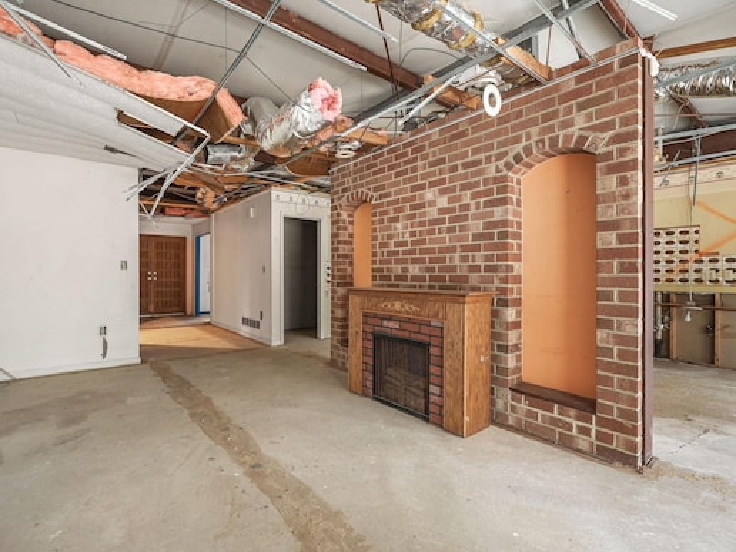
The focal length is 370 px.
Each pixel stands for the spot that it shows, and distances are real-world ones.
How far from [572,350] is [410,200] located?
1.80 m

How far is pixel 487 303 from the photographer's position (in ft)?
9.19

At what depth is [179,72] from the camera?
3.05m

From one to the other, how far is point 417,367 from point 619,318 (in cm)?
136

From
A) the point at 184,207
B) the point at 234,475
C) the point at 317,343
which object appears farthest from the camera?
the point at 184,207

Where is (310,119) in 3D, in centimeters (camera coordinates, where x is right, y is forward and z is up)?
(-44, 273, 117)

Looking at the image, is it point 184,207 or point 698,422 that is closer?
point 698,422

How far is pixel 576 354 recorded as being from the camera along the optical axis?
269 centimetres

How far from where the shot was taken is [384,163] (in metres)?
3.81

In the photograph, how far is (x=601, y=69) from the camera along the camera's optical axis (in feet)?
7.69

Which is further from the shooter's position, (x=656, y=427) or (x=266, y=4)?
(x=656, y=427)

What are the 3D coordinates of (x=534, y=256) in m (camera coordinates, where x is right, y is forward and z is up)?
(1.22, 2.87, 0.15)

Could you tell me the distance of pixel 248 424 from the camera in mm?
2776

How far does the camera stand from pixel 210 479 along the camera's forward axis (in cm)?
204

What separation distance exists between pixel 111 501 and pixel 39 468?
71 centimetres

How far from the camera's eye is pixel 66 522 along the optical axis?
1.66m

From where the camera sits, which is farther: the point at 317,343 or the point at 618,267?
the point at 317,343

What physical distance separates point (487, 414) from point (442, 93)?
2326 mm

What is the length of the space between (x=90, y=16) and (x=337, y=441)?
3.28 meters

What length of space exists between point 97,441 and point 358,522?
1946 millimetres

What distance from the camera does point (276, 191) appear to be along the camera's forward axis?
5.84 metres

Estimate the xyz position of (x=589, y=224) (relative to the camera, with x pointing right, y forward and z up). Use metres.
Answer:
(1.47, 2.60, 0.35)

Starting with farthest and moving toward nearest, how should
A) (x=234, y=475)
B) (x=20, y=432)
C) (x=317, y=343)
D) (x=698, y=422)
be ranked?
(x=317, y=343), (x=698, y=422), (x=20, y=432), (x=234, y=475)
